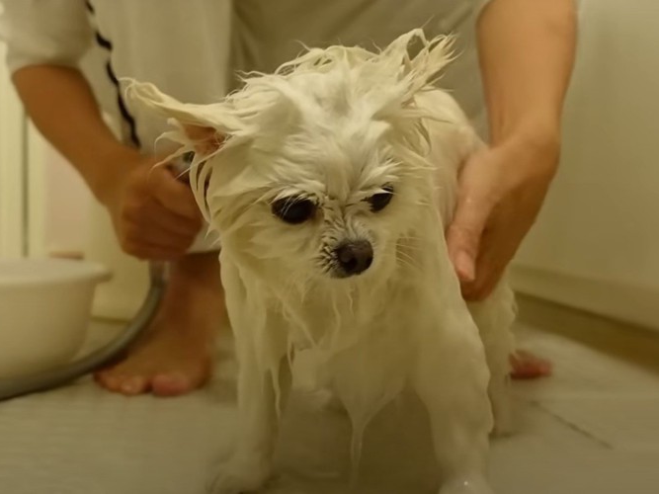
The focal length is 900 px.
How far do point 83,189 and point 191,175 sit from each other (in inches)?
33.7

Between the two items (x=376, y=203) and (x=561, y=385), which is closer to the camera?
(x=376, y=203)

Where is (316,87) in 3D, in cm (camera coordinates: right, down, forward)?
(-1, -8, 45)

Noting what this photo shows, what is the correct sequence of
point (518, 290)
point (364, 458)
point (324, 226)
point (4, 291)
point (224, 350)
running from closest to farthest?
point (324, 226) → point (364, 458) → point (4, 291) → point (224, 350) → point (518, 290)

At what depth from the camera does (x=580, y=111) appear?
3.47 feet

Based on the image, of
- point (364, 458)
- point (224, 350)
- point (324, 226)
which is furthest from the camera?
point (224, 350)

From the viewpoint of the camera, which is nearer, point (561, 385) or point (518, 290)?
point (561, 385)

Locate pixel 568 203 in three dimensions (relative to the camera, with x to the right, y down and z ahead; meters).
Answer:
(0.30, -0.05, 1.11)

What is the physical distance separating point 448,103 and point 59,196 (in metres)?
0.83

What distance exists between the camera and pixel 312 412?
0.77m

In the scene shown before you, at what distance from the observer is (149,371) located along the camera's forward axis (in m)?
0.86

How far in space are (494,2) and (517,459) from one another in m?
0.38

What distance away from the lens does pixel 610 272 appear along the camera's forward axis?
1.03 m

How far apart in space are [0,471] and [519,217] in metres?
0.40

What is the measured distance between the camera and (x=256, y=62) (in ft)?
2.96

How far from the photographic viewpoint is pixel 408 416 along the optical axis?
2.43 ft

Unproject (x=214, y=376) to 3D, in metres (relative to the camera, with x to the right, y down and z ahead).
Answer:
(-0.11, 0.13, 0.89)

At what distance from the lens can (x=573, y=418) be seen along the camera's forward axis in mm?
784

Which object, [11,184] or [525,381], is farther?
[11,184]

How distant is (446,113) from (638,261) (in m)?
0.44

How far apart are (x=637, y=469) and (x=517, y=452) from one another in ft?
0.29

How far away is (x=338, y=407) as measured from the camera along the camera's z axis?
779mm

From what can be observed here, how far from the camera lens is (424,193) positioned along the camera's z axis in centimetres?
49
